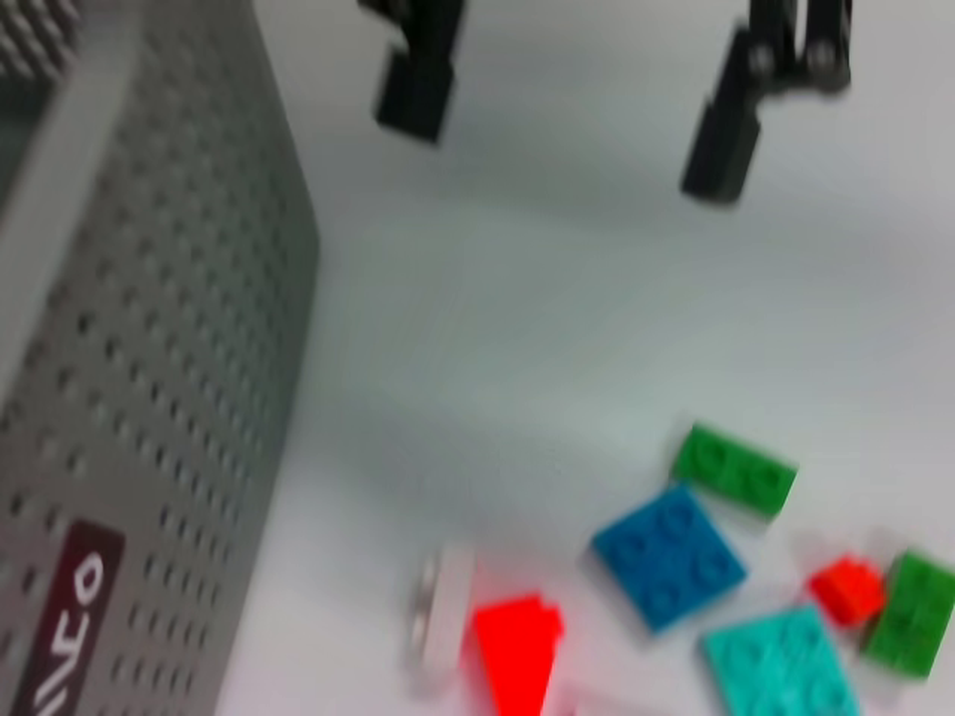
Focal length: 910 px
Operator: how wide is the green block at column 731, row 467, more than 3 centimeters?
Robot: No
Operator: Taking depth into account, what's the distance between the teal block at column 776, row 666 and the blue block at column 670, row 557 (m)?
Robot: 0.037 meters
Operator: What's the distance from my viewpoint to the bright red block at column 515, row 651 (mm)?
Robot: 235 millimeters
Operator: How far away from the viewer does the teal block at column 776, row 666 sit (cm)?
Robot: 23.5 centimeters
